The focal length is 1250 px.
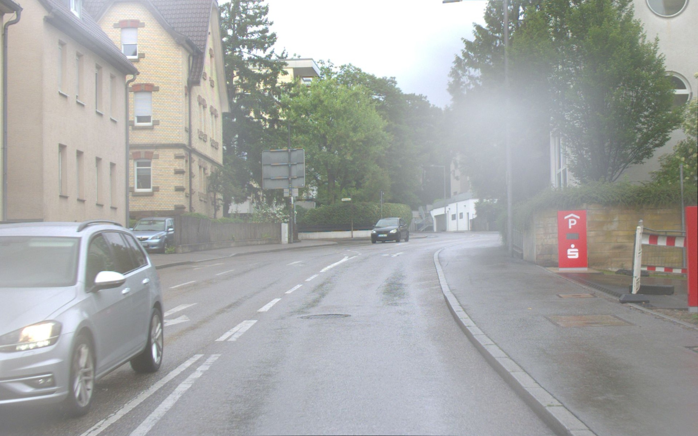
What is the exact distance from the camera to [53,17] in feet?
114

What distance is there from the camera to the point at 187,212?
2232 inches

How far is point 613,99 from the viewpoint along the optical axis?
104 feet

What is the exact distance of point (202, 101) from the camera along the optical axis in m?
58.8

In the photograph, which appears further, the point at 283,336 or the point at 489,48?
the point at 489,48

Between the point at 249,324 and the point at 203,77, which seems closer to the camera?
the point at 249,324

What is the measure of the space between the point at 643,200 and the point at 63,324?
23.1 metres

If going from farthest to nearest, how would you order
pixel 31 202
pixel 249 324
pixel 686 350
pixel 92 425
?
pixel 31 202 → pixel 249 324 → pixel 686 350 → pixel 92 425

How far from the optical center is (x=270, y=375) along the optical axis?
38.3ft

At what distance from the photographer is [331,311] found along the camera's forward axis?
62.9 feet

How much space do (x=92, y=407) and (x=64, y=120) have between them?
89.2 feet

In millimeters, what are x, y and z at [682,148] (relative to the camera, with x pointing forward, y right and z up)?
(34961, 9416, 1827)

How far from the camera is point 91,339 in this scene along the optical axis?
9.35 m

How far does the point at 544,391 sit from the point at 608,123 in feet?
77.7

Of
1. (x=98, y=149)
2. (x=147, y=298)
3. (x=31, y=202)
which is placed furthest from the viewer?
(x=98, y=149)

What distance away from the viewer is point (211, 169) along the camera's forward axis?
61267 mm

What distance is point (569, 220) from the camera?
28671 millimetres

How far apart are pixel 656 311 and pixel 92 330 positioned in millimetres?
9754

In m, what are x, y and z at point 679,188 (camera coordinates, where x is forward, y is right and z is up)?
(30.36, 8.11, 0.60)

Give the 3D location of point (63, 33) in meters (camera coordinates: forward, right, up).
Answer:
(35.54, -8.08, 5.10)

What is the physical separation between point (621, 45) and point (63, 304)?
24.7 m

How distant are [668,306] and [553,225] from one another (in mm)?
14083

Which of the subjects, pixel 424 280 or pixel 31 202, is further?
pixel 31 202
